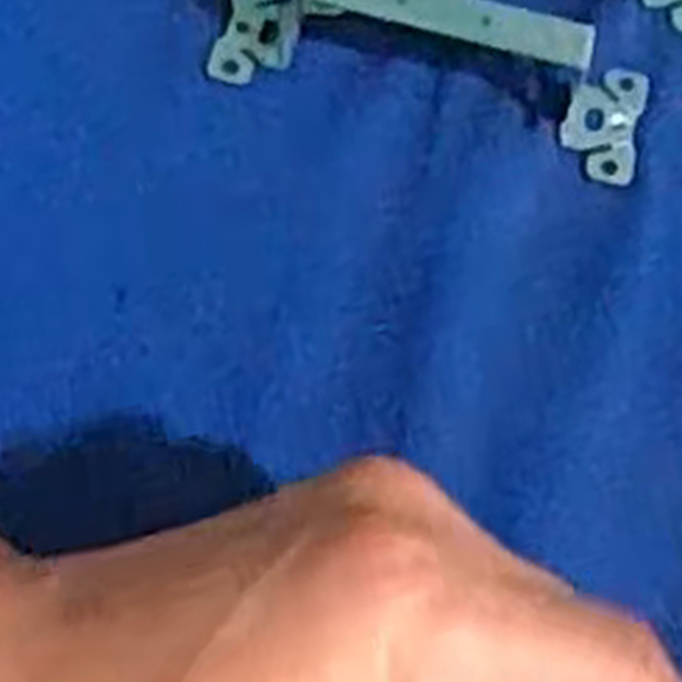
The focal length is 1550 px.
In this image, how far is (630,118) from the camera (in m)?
0.380

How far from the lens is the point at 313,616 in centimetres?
24.4

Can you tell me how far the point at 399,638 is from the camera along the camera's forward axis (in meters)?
0.244

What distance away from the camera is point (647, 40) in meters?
0.387

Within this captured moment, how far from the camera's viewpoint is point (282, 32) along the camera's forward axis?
37.8 cm

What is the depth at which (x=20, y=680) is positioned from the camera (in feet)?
0.841

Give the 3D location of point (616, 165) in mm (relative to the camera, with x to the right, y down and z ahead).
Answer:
(67, -43, 375)

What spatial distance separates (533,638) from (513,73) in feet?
0.563

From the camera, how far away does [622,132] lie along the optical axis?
37.7cm

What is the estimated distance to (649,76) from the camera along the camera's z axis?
0.384 metres

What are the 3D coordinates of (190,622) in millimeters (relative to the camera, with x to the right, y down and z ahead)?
(-24, 45, 253)

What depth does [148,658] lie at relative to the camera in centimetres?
25.2

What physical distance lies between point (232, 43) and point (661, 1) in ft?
0.365

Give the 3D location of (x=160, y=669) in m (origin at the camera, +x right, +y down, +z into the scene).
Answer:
(-0.028, 0.051, 0.250)
